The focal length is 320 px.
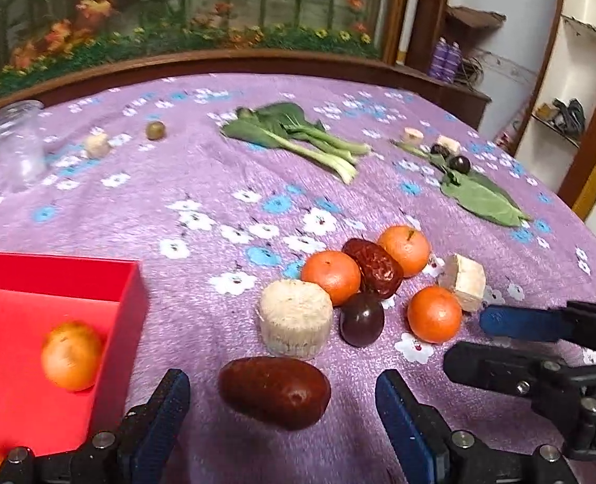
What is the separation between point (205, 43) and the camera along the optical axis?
41.49 inches

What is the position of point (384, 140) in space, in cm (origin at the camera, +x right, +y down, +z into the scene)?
(11.5, -13.7, 40.8)

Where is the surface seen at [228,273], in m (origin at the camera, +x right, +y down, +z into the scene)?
(-0.042, 0.019, 0.192)

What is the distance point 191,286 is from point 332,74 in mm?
1331

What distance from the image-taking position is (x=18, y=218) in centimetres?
21.3

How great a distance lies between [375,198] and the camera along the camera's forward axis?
0.273 meters

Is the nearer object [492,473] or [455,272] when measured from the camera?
[492,473]

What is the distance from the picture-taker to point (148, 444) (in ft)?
0.214

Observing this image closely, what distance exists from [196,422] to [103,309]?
0.086 meters

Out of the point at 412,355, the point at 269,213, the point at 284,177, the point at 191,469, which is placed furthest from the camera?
the point at 284,177

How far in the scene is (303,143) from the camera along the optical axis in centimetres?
35.6

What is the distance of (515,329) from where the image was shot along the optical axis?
0.499 feet

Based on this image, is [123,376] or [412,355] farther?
[412,355]

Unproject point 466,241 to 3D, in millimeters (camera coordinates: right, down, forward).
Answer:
(148, -5, 258)

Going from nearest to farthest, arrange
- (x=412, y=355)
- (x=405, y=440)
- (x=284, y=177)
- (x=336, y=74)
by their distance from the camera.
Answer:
(x=405, y=440), (x=412, y=355), (x=284, y=177), (x=336, y=74)

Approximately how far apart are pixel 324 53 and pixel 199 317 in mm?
1379

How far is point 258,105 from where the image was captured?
1.501ft

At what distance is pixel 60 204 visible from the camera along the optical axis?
0.756 ft

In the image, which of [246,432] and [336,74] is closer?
[246,432]

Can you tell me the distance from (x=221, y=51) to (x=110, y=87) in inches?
17.29

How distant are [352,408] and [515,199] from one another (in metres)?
0.372

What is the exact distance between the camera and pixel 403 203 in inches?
11.12

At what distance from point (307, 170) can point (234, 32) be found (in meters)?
1.129
